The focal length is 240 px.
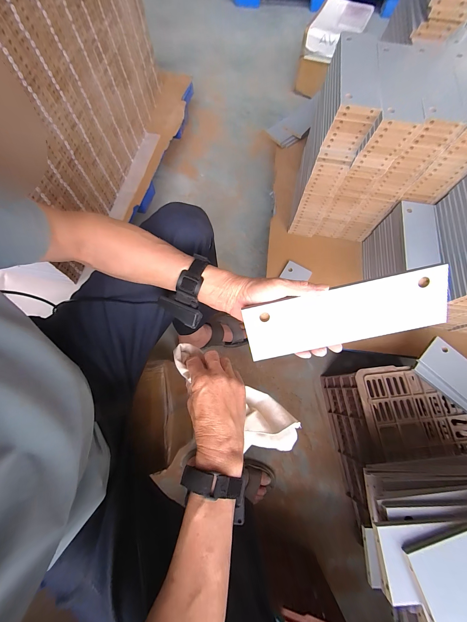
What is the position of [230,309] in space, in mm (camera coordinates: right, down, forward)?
(-5, -2, 361)

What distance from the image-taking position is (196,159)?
108.6cm

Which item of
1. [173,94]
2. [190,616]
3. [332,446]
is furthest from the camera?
[173,94]

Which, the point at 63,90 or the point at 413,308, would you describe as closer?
the point at 413,308

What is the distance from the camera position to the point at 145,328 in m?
0.433

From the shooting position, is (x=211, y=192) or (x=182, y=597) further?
(x=211, y=192)

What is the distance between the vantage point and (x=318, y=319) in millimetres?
329

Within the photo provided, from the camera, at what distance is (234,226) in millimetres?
991

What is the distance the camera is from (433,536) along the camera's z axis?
314 mm

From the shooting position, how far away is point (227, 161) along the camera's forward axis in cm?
110.1

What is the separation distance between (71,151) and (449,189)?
3.088 feet

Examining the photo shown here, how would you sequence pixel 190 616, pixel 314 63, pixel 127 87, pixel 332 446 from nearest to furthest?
1. pixel 190 616
2. pixel 332 446
3. pixel 127 87
4. pixel 314 63

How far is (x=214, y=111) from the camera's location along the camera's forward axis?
1.187 metres

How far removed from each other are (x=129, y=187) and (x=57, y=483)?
0.891m

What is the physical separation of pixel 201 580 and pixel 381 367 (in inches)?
20.85

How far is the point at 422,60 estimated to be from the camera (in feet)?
1.760

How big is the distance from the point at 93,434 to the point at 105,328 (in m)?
0.173

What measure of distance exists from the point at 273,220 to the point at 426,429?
2.414 feet

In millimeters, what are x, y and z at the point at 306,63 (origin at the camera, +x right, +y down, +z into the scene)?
(343, -1158, 1102)

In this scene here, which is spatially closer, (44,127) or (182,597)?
(182,597)

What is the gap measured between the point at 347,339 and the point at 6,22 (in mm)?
816

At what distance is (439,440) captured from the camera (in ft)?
1.669

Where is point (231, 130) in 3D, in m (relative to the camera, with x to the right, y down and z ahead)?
(-0.008, -0.888, 1.162)
